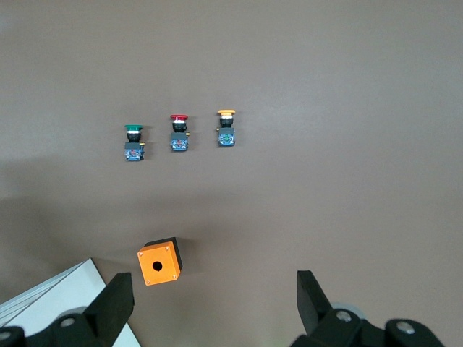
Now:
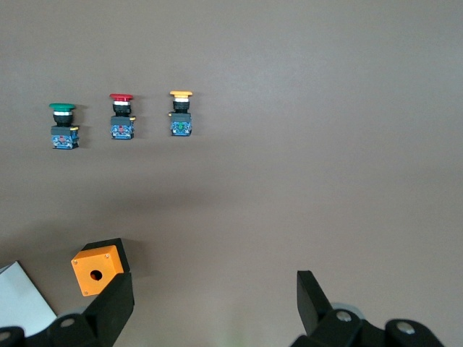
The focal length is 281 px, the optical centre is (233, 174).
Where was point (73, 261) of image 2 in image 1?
[139, 253]
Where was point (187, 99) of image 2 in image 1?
[231, 116]
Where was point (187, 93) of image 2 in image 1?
[231, 111]
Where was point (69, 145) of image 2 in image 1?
[138, 157]
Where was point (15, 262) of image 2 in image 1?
[89, 259]
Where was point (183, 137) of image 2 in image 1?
[228, 148]
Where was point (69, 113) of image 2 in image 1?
[139, 131]
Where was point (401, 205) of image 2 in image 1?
[425, 202]
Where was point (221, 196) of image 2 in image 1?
[260, 198]
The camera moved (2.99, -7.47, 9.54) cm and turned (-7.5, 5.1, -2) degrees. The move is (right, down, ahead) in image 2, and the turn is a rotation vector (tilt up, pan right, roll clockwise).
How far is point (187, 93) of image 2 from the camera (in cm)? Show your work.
Same point in image 1: (231, 111)
Lens distortion: small
Without the rotation = (231, 111) rotated by (7.5, -5.1, 2) degrees = (208, 70)
Shift in y = 70 - 93 = -23 px
Pixels from centre = 70 - 174 = -104 px
Depth = (focal length * move down - pixels from centre * move ahead) / shift = (281 * (-7.47) - (-104) * 9.54) / (-23) = (-2099.07 - (-992.16)) / (-23) = -1106.91 / (-23) = 48.1 cm
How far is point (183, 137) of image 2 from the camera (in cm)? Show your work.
Same point in image 1: (228, 148)
Lens distortion: small
Without the rotation = (228, 148) rotated by (7.5, -5.1, 2) degrees = (204, 109)
Shift in y = 109 - 137 = -28 px
Pixels from centre = 109 - 174 = -65 px
Depth = (focal length * move down - pixels from centre * move ahead) / shift = (281 * (-7.47) - (-65) * 9.54) / (-28) = (-2099.07 - (-620.1)) / (-28) = -1478.97 / (-28) = 52.8 cm
